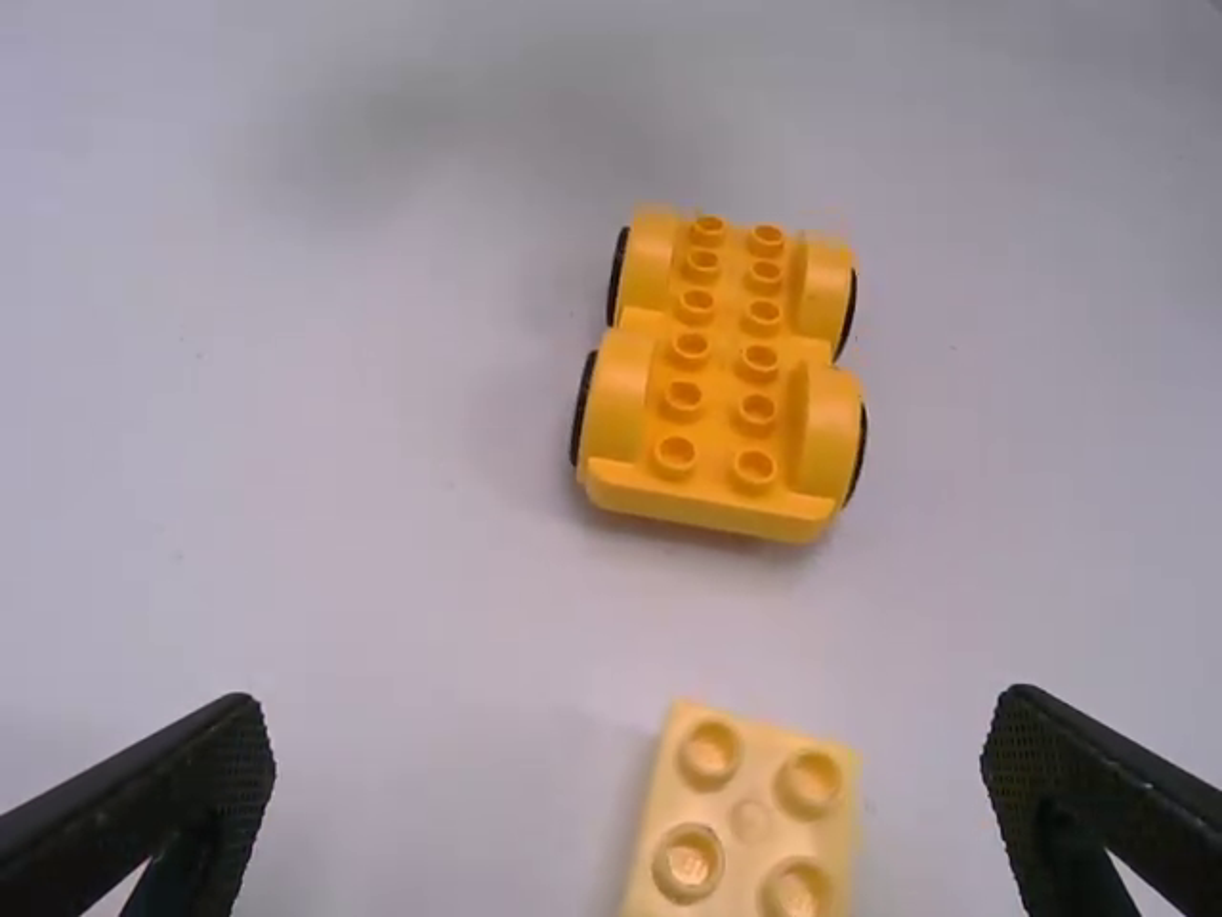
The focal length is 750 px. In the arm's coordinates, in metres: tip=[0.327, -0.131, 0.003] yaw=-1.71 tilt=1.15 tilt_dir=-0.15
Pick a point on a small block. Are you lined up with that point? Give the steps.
Small block: pixel (745, 820)
Spot straight below the gripper: (622, 828)
Offset right in the image ≈ 0.019 m
Offset up in the image ≈ -0.003 m
Image right, in the arm's axes = (cos(yaw), sin(yaw)) = (cos(-1.71), sin(-1.71)) = (-0.139, -0.990)
Image up, in the arm's axes = (-sin(yaw), cos(yaw)) = (0.990, -0.139)
Move = offset right × image right + offset up × image up = 0.019 × (-0.139, -0.990) + (-0.003) × (0.990, -0.139) = (-0.006, -0.018) m
New position = tip + move = (0.327, -0.131) + (-0.006, -0.018) = (0.321, -0.149) m
Distance to move = √((-0.006)² + (-0.018)²) = 0.019 m
Lined up (within 0.02 m)? 0.019 < 0.02, so yes
